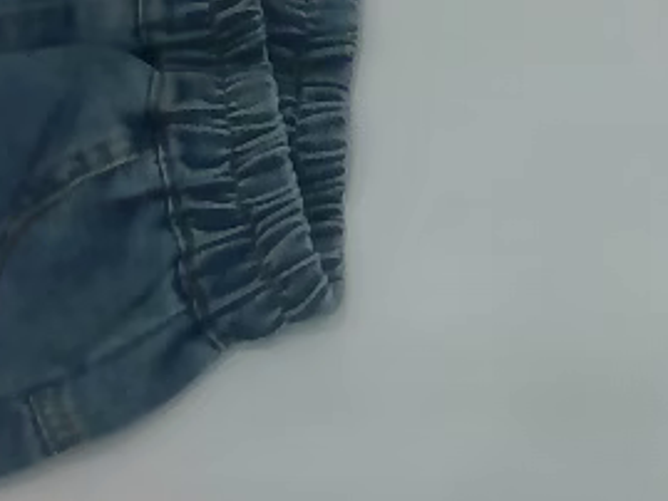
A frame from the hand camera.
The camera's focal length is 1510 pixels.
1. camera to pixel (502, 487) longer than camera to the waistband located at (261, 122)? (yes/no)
no
